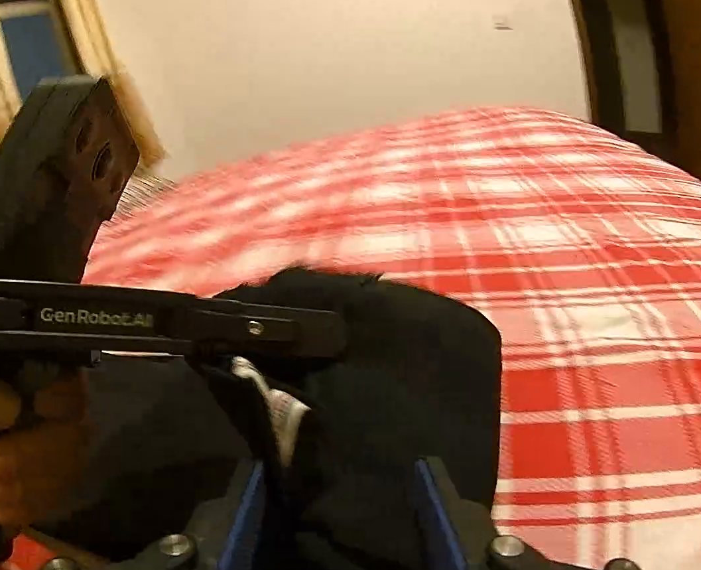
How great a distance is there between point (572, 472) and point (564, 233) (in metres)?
0.246

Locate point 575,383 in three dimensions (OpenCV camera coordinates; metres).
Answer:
(0.116, 0.045, 0.182)

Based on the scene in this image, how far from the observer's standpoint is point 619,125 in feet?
9.257

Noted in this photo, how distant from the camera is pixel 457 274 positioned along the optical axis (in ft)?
1.003

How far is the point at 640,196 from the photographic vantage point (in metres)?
0.380

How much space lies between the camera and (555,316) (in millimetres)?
232

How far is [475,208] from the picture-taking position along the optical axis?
0.425 metres

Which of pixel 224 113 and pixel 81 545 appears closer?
pixel 81 545

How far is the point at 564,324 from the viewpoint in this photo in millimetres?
223

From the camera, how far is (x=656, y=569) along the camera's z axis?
0.093 meters

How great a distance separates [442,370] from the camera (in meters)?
0.148

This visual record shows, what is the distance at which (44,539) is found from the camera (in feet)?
0.557

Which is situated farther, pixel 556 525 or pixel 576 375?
pixel 576 375

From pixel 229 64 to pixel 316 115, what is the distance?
563mm

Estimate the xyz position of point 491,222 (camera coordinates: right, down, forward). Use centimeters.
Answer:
(13.7, -6.5, 38.3)

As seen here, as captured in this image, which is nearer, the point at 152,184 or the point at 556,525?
the point at 556,525

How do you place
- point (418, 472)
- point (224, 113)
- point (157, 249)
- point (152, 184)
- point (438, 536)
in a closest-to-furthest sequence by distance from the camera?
point (438, 536) → point (418, 472) → point (157, 249) → point (152, 184) → point (224, 113)

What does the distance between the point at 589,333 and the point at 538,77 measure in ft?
6.855

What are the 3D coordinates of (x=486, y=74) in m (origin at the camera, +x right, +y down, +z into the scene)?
(0.682, -1.101, 1.805)

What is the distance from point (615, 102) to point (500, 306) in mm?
3724

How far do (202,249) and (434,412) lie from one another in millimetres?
491

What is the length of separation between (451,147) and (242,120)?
1.632m

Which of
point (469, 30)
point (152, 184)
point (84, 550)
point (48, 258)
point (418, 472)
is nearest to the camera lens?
point (418, 472)
